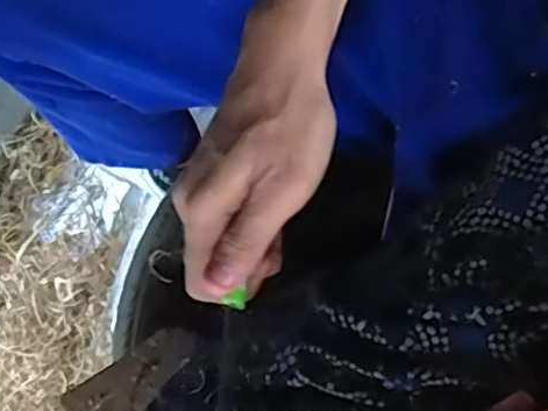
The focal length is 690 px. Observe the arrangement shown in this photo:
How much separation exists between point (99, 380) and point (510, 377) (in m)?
0.373

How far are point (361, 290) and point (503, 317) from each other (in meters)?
0.070

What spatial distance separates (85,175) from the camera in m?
1.073

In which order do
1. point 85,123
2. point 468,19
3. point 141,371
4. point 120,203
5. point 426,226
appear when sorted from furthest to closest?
point 120,203, point 85,123, point 141,371, point 468,19, point 426,226

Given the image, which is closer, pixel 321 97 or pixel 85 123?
pixel 321 97

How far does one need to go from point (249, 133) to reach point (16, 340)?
740mm

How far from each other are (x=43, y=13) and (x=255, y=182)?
0.240 metres

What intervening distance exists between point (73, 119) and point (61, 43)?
0.207 meters

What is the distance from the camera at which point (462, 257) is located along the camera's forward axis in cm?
32.0

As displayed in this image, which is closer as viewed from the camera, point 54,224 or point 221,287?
point 221,287

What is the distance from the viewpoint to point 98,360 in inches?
35.17

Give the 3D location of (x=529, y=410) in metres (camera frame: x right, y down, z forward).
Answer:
(0.098, 0.079, 0.272)

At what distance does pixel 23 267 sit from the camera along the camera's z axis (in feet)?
3.191

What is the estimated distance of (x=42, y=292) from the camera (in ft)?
3.108

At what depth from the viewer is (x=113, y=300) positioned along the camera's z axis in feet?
3.079

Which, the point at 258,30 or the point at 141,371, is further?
the point at 141,371

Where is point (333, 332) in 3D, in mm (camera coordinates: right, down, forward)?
(28, 61, 329)

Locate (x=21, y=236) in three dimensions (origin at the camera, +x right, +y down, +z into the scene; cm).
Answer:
(-38.3, 4.7, 101.7)

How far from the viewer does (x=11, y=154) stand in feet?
3.490

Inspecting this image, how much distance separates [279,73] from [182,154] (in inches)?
18.16

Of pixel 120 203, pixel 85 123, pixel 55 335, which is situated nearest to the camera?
pixel 85 123

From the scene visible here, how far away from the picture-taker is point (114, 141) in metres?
0.706

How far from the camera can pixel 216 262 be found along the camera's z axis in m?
0.306
